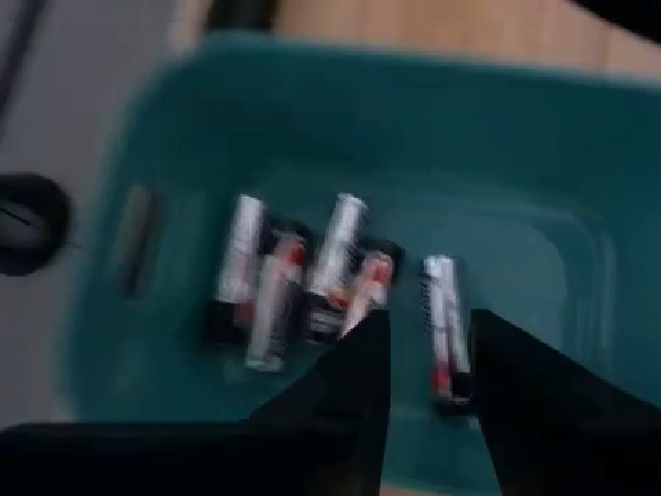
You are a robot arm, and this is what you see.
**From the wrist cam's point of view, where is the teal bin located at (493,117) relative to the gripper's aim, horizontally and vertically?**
2.1 cm right / 4.8 cm up

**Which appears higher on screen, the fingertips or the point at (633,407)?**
the fingertips

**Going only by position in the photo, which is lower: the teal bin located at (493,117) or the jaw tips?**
the jaw tips

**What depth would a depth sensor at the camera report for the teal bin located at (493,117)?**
roughly 12.5 cm

